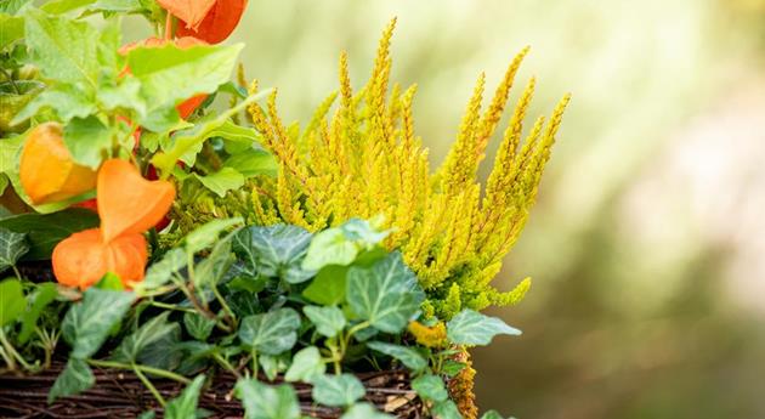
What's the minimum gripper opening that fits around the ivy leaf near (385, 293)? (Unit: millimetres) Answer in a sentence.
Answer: Side to side, the width of the ivy leaf near (385, 293) is about 37 millimetres.
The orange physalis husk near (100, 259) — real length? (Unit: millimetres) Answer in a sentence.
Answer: Physically, the orange physalis husk near (100, 259) is about 46 millimetres in length.
